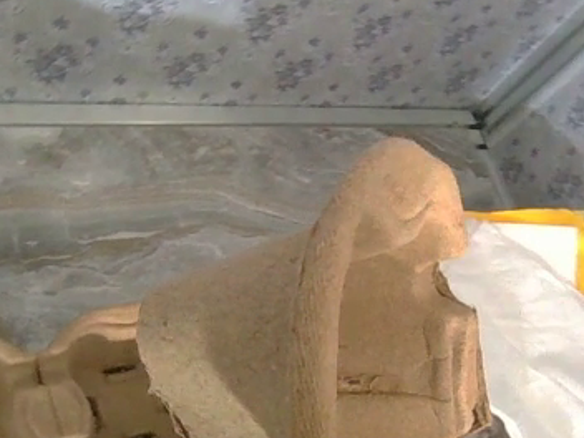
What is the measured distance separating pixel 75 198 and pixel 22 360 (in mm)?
233

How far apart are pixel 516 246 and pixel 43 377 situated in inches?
19.54

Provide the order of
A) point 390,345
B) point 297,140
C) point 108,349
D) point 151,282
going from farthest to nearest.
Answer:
point 297,140 → point 151,282 → point 108,349 → point 390,345

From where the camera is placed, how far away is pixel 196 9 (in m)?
0.56

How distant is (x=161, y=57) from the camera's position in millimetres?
601

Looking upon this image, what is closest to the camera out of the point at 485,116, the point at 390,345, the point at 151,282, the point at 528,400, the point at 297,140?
the point at 390,345

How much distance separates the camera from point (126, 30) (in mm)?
560

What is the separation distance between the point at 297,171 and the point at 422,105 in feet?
0.76

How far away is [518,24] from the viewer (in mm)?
725

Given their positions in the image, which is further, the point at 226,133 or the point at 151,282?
the point at 226,133

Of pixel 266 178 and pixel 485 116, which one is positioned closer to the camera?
pixel 266 178

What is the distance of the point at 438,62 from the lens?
0.74 meters

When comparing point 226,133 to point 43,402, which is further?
point 226,133

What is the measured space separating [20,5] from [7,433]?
0.33 m

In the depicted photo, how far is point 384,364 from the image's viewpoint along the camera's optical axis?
14.6 cm

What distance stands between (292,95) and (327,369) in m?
0.65

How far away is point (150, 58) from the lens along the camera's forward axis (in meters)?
0.60

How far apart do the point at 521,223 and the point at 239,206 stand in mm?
300

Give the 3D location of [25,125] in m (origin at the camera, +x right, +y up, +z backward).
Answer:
(-0.226, 0.078, -0.569)

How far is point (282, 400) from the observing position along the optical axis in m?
0.09

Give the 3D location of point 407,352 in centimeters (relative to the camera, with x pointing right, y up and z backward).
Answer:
(2.7, -3.1, -14.8)

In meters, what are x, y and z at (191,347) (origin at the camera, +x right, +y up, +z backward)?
(-0.016, -0.021, -0.103)

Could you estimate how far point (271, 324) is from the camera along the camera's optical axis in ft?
0.30
